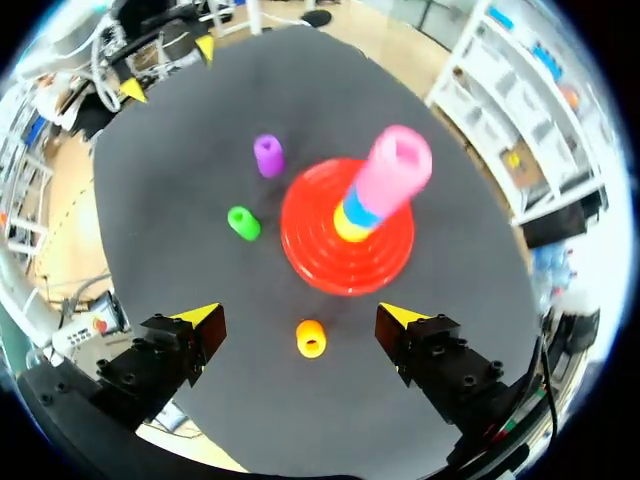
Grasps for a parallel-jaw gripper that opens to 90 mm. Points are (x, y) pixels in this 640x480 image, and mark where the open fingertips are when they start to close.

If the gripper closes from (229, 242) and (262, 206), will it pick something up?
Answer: Yes

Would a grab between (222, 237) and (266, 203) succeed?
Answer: Yes

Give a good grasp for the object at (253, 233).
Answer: [[234, 240], [259, 211]]

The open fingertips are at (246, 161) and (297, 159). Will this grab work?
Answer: Yes

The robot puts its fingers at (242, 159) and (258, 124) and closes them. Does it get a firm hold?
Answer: No

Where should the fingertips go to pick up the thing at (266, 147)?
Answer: [[251, 166], [291, 154]]

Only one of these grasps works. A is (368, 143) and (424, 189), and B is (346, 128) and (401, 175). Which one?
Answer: A

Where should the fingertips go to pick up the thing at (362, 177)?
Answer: [[348, 158], [415, 213]]

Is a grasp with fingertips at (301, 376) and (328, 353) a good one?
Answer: No

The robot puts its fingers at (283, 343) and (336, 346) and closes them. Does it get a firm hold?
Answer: Yes

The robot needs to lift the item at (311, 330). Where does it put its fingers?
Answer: [[288, 337], [333, 333]]

